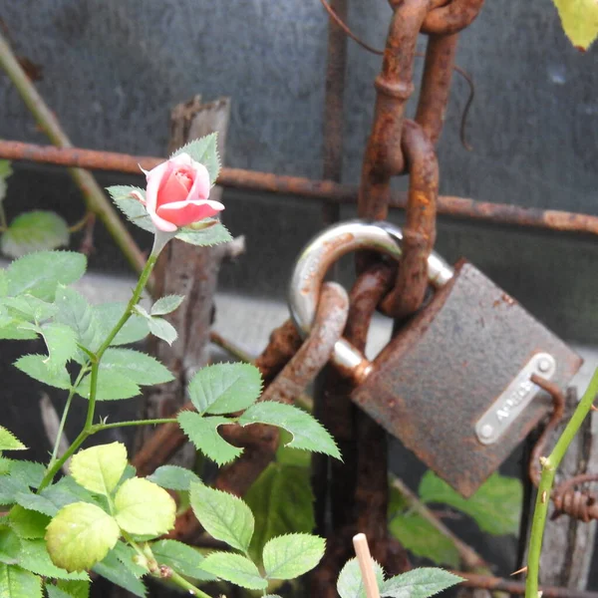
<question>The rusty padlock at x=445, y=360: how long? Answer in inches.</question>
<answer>4.1 inches.</answer>
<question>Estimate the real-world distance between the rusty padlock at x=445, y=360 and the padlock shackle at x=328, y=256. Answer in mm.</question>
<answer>57 millimeters.</answer>
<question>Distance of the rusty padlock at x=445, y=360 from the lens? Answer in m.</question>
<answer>0.434 meters.</answer>
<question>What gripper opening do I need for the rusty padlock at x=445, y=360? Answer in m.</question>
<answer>0.066 meters.</answer>
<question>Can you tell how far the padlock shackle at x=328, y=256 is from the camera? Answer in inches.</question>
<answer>17.0 inches.</answer>
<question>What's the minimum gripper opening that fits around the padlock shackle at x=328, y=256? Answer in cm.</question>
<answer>4.9 centimeters.</answer>
